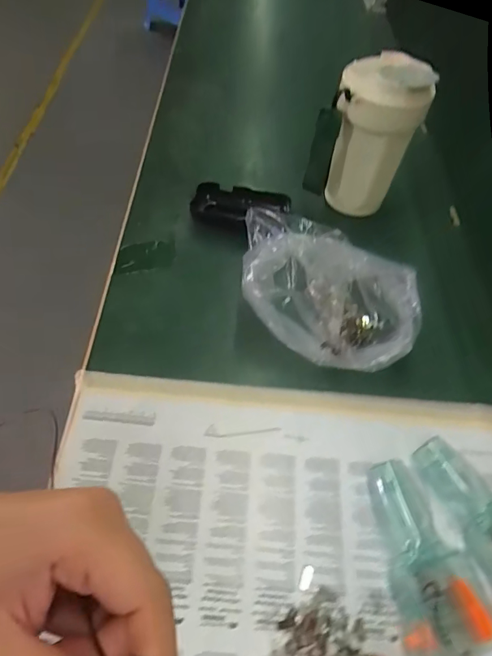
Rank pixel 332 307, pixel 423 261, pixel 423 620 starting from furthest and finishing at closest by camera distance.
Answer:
pixel 423 261
pixel 332 307
pixel 423 620

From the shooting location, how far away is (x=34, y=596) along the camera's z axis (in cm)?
17.3

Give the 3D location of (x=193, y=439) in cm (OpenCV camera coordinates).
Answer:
(-4.2, 8.9, 36.1)

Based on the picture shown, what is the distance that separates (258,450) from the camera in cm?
35.8

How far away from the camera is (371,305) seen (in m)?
0.431

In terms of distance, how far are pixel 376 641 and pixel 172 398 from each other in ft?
0.732

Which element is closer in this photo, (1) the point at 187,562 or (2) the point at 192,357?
(1) the point at 187,562

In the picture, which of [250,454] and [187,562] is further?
[250,454]

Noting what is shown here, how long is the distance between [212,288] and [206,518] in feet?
0.702

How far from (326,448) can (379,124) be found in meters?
0.319

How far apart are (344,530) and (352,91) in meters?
0.389

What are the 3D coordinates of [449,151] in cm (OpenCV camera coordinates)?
(26.7, -23.1, 59.2)

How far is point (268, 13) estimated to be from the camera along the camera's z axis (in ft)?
3.354

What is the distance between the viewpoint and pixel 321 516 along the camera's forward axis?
1.102 feet

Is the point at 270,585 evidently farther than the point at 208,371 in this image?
No

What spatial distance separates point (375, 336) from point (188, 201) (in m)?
0.249

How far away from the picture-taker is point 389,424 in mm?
382

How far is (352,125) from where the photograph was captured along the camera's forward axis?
459 millimetres

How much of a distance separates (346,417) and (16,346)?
5.340 feet

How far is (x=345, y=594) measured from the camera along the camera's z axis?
305 millimetres

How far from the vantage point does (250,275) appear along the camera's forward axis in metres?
0.395

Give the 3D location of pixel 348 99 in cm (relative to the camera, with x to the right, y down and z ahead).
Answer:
(9.8, -22.0, 43.4)

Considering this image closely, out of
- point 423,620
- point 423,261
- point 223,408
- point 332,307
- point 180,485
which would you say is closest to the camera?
point 423,620
